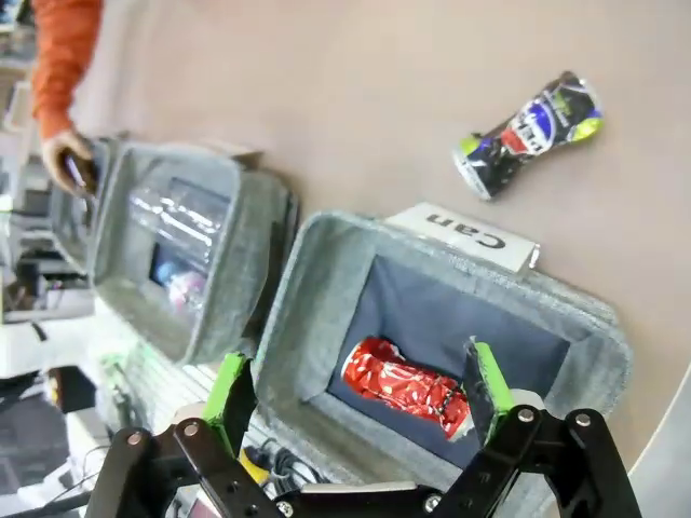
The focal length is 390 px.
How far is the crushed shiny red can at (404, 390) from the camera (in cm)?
35.2
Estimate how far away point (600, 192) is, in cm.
28.4
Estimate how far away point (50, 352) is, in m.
0.696
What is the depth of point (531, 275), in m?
0.295
